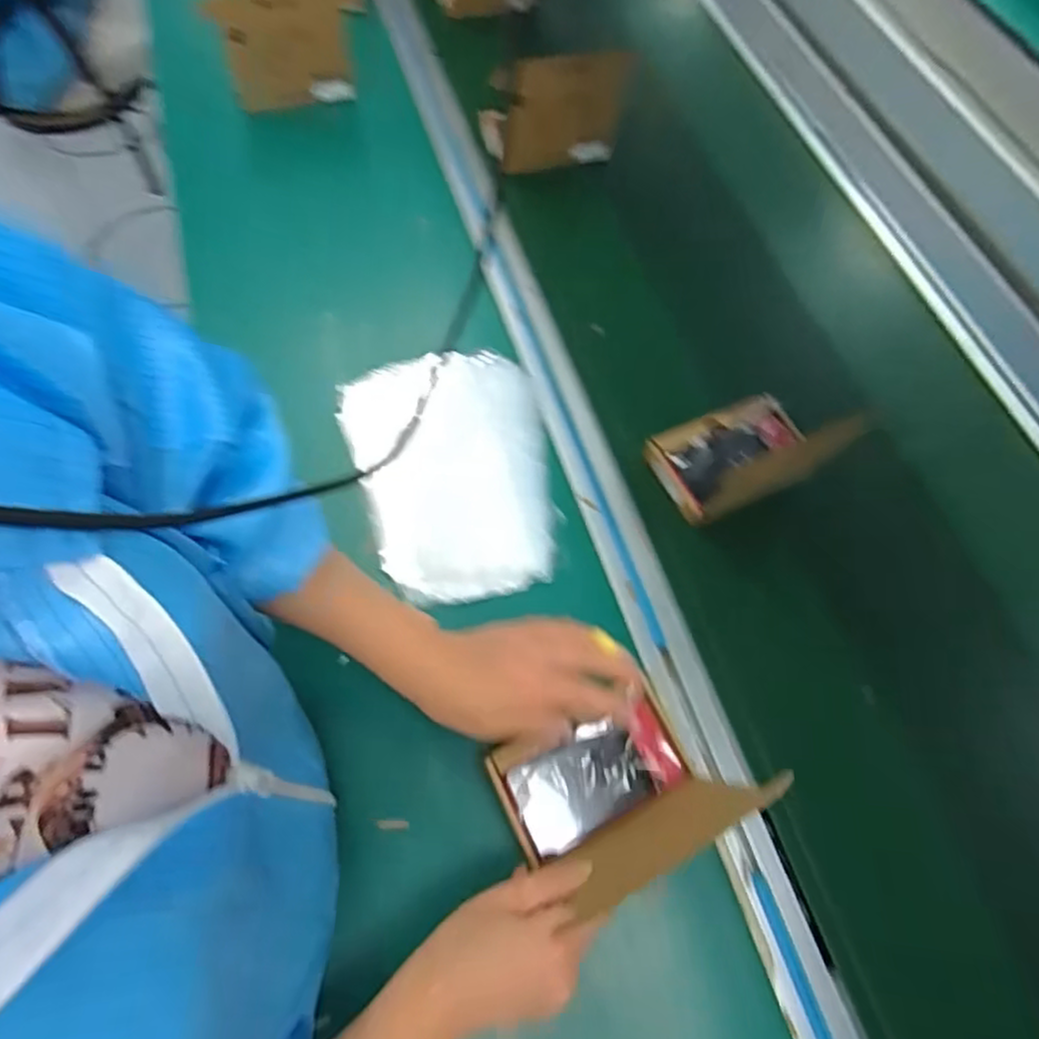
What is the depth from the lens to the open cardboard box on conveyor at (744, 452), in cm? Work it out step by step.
Edge pixels: (672, 502), (866, 416)
Real span across the line of sight ≈ 17.9 cm
Apparent span = √((866 - 672)² + (502 - 416)²) = 212 px
Focal length ≈ 670 px
Depth = focal length × real span / apparent span = 670 × 17.9 / 212 = 56.6 cm
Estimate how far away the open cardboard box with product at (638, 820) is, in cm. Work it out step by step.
Edge pixels: (574, 911), (788, 770)
Real span across the line of sight ≈ 16.5 cm
Apparent span = √((788 - 574)² + (911 - 770)²) = 256 px
Depth = focal length × real span / apparent span = 670 × 16.5 / 256 = 43.2 cm
